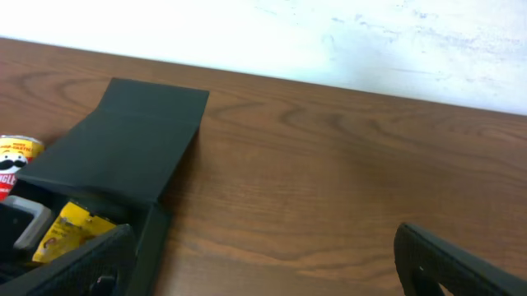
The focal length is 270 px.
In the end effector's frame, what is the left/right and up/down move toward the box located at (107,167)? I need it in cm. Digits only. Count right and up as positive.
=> [-22.7, -11.8]
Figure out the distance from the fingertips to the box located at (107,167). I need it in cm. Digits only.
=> 37.1
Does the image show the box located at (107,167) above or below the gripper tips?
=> above
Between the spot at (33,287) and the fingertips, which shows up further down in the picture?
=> the spot at (33,287)
